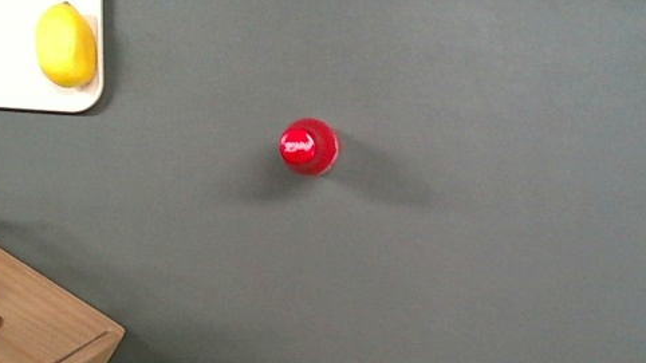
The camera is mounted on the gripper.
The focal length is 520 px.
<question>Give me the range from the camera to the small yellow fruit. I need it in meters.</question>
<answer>0.511 m</answer>
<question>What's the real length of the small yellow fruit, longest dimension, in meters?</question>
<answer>0.081 m</answer>
